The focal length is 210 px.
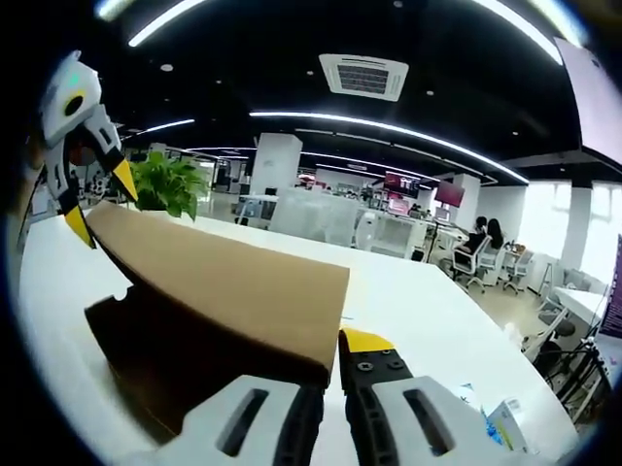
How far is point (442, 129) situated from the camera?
2942mm

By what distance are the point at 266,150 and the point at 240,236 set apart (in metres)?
4.355

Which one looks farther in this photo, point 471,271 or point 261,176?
point 261,176

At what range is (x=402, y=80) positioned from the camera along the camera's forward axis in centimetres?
183.9

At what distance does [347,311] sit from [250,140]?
5.198 meters

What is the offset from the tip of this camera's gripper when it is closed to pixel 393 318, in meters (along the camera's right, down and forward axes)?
(0.148, 0.137, 0.308)

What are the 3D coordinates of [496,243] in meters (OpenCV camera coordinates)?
(2.547, 0.094, 2.277)

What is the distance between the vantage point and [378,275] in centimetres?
70.3

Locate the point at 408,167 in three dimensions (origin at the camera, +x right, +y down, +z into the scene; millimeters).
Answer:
(2026, -1687, 4500)

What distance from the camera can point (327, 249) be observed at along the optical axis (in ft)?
3.034

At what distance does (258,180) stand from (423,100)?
3949 millimetres

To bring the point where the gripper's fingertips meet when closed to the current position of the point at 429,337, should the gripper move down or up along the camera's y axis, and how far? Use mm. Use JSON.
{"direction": "down", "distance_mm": 163}

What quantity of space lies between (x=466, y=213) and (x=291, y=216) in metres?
4.741

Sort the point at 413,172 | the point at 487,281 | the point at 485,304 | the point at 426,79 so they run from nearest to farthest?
1. the point at 426,79
2. the point at 485,304
3. the point at 487,281
4. the point at 413,172

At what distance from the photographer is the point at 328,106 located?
10.497 ft

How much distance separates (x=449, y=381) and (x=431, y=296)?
1.204 feet

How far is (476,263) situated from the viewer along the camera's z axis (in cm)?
225.2

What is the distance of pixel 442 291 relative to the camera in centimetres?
62.2

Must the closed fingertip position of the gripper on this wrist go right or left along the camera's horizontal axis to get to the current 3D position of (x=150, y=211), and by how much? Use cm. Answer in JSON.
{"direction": "left", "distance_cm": 59.8}

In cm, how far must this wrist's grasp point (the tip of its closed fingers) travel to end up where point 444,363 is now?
32.0

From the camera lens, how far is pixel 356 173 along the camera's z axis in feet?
14.159

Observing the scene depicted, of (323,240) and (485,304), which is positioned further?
(485,304)

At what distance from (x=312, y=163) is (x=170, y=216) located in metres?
4.242

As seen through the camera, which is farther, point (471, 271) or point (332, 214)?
point (471, 271)

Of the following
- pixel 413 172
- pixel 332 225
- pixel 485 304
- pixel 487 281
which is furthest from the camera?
pixel 413 172

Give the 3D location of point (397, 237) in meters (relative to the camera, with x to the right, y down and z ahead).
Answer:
(0.834, 0.006, 2.254)

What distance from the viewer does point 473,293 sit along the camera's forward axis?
2.472 metres
